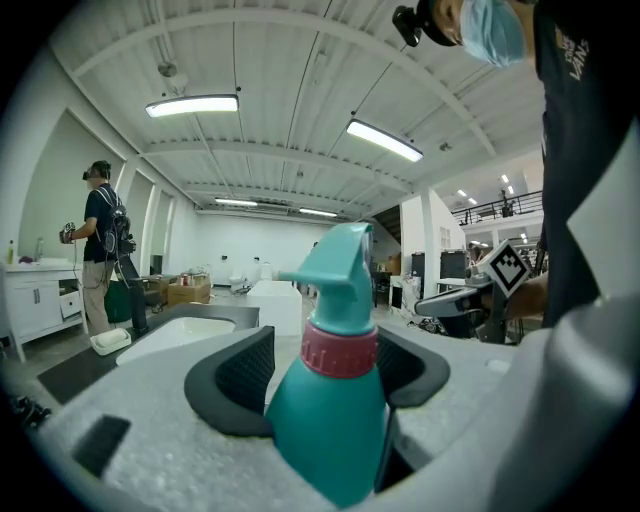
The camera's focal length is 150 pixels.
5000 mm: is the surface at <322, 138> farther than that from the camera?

no

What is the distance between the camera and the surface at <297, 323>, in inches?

About 78.4 in from the camera.

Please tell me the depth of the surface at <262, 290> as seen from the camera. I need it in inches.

86.9 in.

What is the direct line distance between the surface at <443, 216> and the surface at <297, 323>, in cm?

Approximately 491.7 cm.

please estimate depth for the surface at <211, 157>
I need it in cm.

That's 200.5 cm.

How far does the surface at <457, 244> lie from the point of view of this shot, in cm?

Looks like 423.4 cm.

